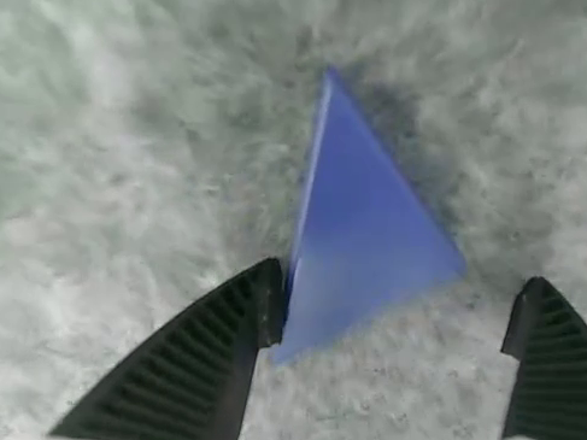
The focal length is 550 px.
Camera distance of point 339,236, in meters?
Around 0.124 m
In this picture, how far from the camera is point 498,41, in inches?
Around 3.9 in
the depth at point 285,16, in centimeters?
Around 9.8 cm
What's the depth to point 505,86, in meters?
Around 0.103 m
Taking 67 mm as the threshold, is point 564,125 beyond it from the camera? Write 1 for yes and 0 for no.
1
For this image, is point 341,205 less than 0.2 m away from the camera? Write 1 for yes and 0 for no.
1
